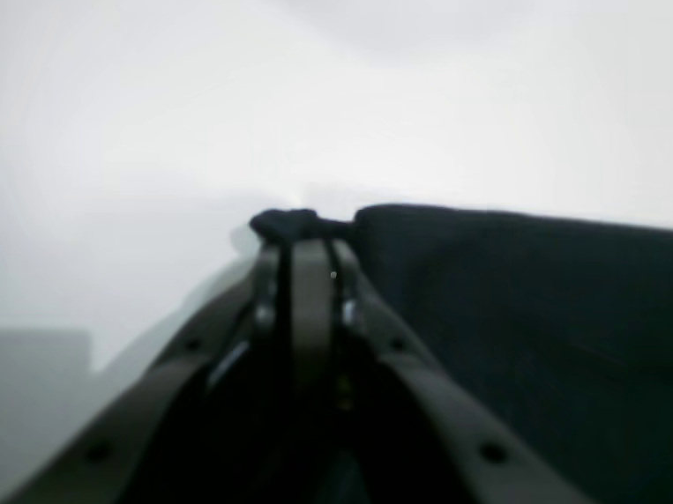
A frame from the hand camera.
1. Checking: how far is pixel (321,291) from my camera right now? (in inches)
about 4.0in
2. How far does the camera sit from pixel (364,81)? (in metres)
about 0.141m
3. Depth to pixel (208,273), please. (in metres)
about 0.125m
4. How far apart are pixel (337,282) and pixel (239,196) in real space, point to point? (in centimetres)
about 4.2cm
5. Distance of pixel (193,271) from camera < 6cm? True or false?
false
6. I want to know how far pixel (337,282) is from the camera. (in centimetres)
about 10.5cm
